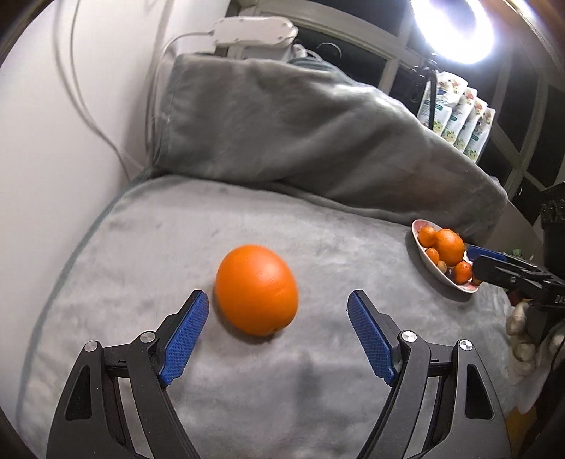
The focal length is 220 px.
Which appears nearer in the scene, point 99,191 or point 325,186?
point 99,191

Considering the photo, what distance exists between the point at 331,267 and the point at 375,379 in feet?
0.447

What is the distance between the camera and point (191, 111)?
24.8 cm

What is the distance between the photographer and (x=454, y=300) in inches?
9.68

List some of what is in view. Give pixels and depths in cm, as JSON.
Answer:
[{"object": "loose orange", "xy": [257, 290], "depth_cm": 14.3}]

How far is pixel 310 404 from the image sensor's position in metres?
0.125

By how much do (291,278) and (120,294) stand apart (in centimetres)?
15.2

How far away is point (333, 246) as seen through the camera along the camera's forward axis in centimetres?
27.6

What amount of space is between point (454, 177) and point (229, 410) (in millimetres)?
503

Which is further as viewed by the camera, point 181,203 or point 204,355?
point 181,203

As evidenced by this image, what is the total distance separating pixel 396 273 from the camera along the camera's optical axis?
267 millimetres

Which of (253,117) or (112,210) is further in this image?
(253,117)

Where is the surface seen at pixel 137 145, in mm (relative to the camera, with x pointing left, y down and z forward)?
(219, -138, 264)

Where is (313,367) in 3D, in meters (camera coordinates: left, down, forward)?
(-0.029, 0.108, 0.151)

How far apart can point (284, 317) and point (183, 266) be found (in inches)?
4.37

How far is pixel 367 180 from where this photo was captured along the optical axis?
33.5 cm

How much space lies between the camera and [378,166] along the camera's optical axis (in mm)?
318

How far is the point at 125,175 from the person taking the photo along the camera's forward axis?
25.8cm
